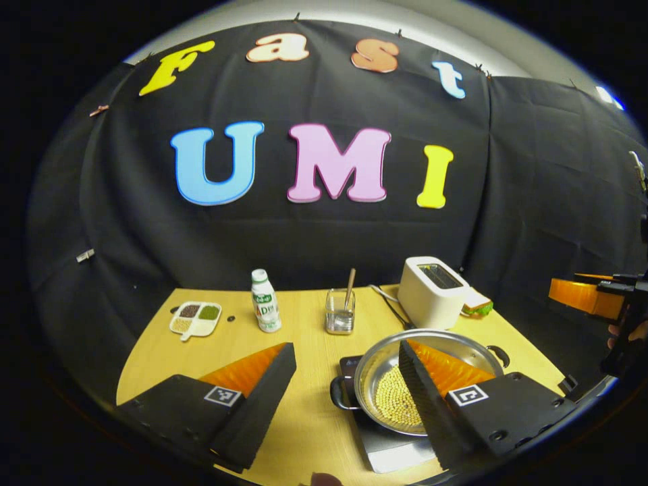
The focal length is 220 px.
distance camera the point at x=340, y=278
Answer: Approx. 85.7 centimetres.
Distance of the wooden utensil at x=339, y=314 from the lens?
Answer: Approx. 52.9 centimetres.
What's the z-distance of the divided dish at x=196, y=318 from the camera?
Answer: Approx. 53.8 centimetres.
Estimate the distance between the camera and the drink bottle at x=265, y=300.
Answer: Approx. 50.1 centimetres.
